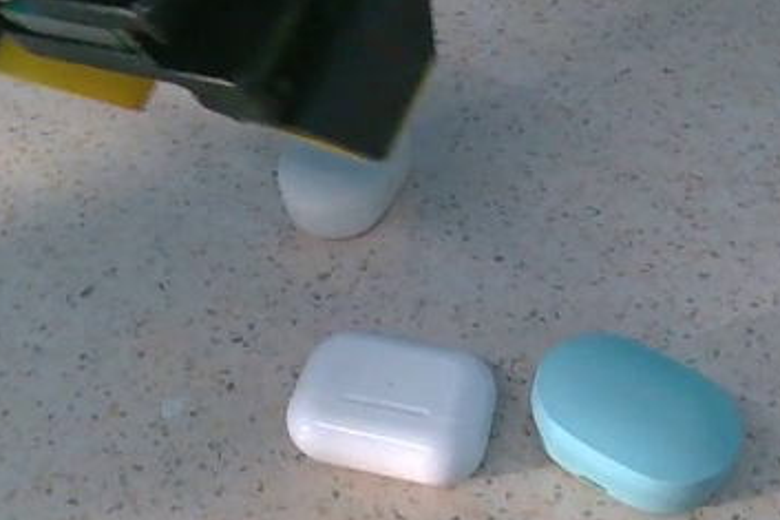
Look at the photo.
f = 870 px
### Which direction, right or left, would you tug the teal case at (637, 421) to get it farther from the middle of the image?
Right

### Which side of the teal case at (637, 421) would you tap to send it toward the middle of the picture, left or right?
Right

